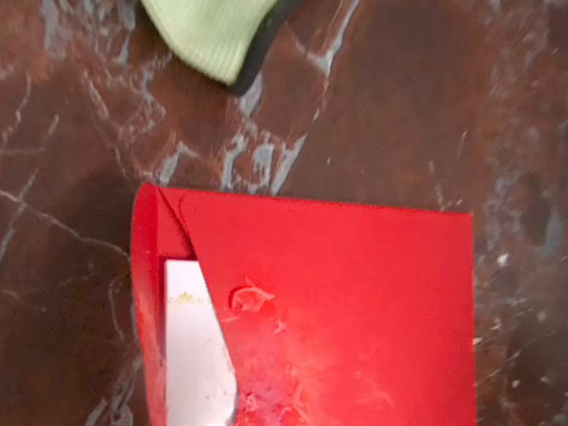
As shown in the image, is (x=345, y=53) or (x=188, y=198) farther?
(x=345, y=53)

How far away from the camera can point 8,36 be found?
131 mm

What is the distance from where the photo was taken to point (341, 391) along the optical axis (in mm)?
148

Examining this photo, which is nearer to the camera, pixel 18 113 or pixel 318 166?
pixel 18 113

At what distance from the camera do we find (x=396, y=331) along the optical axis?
0.160 metres

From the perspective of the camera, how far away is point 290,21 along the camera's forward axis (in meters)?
0.170

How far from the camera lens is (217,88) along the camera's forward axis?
154 millimetres

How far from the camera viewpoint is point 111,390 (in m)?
0.124

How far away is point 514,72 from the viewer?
0.207 metres

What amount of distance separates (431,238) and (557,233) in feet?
0.196

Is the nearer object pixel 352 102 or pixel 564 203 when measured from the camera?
pixel 352 102

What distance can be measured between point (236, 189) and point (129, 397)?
0.065m

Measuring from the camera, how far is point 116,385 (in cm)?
12.4

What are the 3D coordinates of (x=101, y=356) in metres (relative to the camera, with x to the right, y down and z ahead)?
(-0.050, 0.036, 0.124)

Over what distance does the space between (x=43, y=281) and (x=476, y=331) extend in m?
0.143

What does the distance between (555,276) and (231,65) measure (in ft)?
0.464

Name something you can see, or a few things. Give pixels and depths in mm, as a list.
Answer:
- red envelope (350, 394): 149 mm

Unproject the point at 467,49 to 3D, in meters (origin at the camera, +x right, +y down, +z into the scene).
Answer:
(0.063, -0.052, 0.200)
